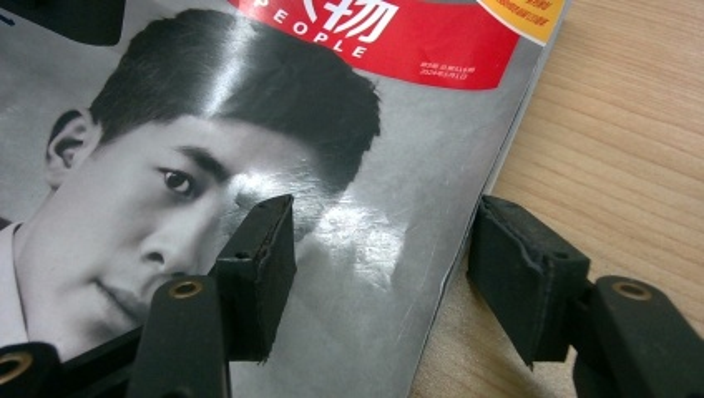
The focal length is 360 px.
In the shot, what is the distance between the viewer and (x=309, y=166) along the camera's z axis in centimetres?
10.8

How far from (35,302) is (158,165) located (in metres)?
0.05

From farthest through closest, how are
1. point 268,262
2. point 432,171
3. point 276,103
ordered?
point 276,103 > point 432,171 > point 268,262

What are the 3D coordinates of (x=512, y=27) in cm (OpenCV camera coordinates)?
(5.3, -5.6, 11.8)

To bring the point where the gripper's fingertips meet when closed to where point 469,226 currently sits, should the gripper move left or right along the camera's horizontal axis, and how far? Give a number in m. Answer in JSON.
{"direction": "right", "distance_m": 0.021}

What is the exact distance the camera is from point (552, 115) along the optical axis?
133 mm

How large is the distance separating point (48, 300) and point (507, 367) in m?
0.12

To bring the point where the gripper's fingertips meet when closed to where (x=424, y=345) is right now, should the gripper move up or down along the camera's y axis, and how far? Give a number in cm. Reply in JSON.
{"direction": "down", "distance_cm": 3.0}

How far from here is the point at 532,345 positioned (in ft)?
0.22

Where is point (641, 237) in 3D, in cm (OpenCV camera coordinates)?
(8.9, 1.2, 10.9)

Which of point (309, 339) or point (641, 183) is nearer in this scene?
point (309, 339)

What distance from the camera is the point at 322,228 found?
96 mm

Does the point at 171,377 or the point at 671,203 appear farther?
the point at 671,203

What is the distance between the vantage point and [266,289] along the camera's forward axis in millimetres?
69

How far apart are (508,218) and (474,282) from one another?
0.02m

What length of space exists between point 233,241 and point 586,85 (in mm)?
141

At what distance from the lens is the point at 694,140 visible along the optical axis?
0.400 ft

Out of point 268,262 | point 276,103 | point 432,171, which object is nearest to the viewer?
point 268,262

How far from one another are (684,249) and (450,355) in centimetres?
7.7

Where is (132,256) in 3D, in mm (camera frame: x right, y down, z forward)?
(-60, 16, 98)

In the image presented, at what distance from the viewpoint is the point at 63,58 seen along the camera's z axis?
0.15m

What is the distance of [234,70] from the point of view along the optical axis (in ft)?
0.47

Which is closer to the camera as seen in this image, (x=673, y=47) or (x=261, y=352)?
(x=261, y=352)

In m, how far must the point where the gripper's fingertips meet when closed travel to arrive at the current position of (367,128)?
0.03

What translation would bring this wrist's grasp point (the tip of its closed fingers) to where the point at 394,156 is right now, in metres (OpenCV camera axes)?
(0.004, -0.019, -0.008)

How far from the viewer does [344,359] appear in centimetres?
8.2

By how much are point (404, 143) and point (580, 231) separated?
0.06 metres
